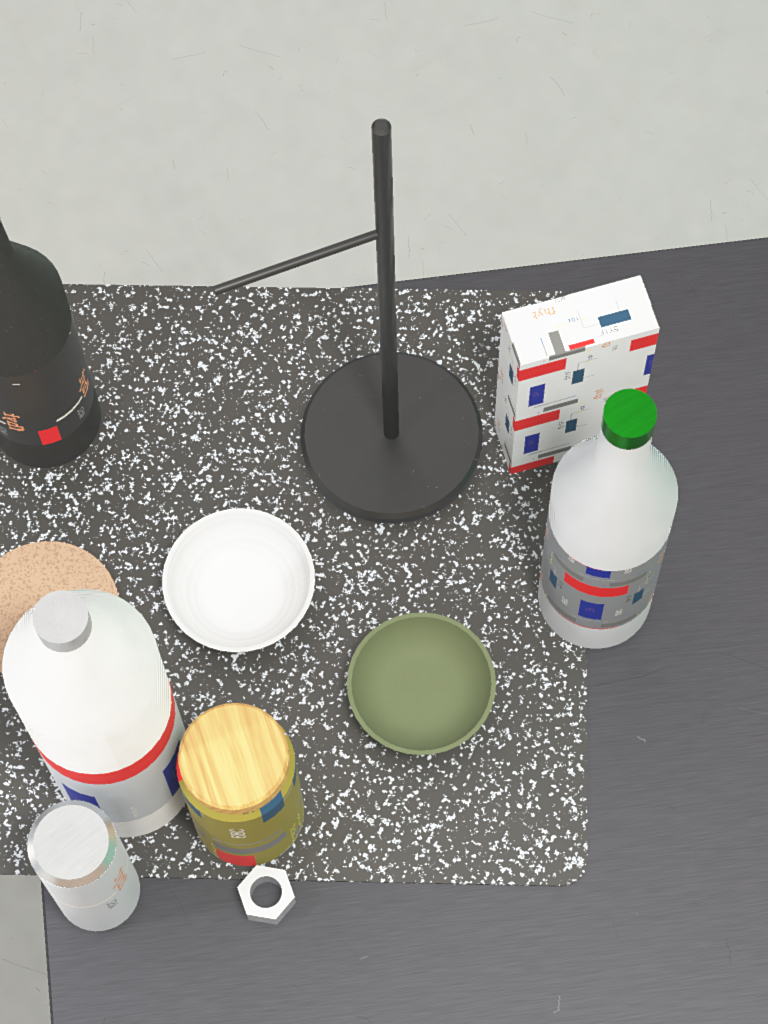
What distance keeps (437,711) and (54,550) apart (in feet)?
0.930

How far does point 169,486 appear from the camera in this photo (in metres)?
1.638

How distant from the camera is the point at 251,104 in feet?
8.856

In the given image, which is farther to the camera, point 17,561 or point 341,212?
point 341,212

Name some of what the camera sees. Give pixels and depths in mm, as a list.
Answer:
- jar (241, 784): 1415 mm
- bowl (421, 683): 1579 mm

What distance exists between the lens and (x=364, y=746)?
61.72 inches

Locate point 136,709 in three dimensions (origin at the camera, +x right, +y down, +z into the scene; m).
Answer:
(-0.139, 0.111, 1.336)

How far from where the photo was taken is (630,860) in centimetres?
153.9

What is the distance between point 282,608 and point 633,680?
0.239m

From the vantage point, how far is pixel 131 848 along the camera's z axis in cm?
154.5

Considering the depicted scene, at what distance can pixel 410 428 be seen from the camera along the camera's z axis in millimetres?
1636

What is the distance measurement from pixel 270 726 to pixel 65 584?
0.807 ft

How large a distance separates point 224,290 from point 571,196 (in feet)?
4.454

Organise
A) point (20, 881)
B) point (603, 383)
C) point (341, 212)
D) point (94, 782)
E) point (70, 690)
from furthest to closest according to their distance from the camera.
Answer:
point (341, 212), point (20, 881), point (603, 383), point (94, 782), point (70, 690)

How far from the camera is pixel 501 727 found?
1571 mm

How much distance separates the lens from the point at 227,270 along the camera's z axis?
2.622 metres

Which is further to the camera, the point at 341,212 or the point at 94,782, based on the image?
the point at 341,212

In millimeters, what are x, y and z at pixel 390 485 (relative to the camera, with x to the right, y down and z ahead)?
(4, -18, 1621)
